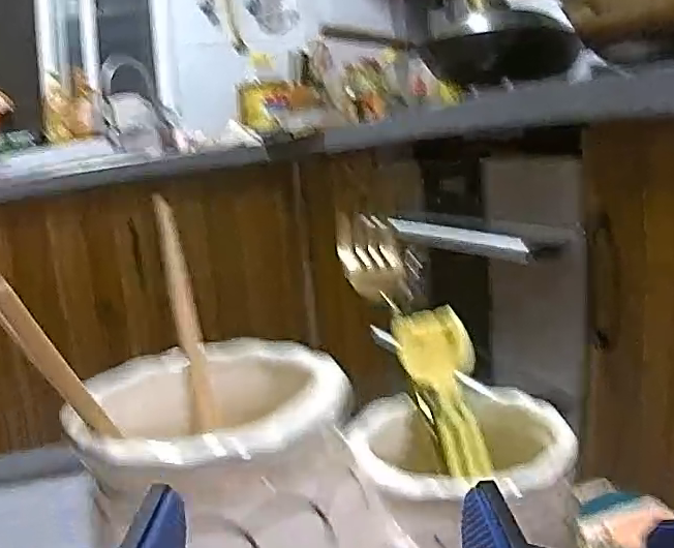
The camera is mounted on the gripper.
Camera-wise, point (486, 43) or point (213, 286), which is closer?
Answer: Point (486, 43)
Which would the camera see as farther away: point (276, 83) or point (154, 221)?
Answer: Point (276, 83)
distance from camera to point (348, 372) (metres)?
Answer: Roughly 1.5m
distance camera point (215, 217)
Give it in metres.
Answer: Roughly 1.6m
Checking: how far is point (47, 433) from my camera right now (metres)?
Answer: Roughly 1.5m
How long would a straight line from point (486, 43) to point (213, 286) be (metres)?
Answer: Roughly 0.9m
